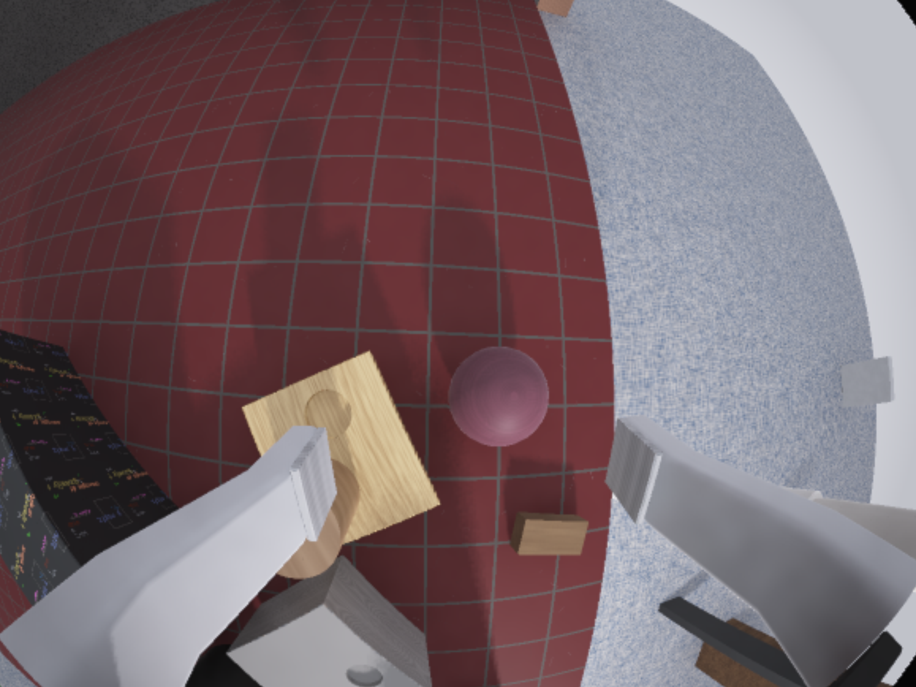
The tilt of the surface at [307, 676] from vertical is 90°.
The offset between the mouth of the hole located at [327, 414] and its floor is 0.2 inches.
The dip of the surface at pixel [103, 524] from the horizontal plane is 90°.
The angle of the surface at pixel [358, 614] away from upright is 0°.
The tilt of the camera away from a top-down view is 13°.
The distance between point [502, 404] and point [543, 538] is 4.1 inches.
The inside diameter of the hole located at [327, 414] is 1.0 inches.
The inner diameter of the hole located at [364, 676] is 0.8 inches.
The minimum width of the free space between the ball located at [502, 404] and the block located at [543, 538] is 2.1 inches.
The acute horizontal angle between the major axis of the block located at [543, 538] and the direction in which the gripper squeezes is 12°.
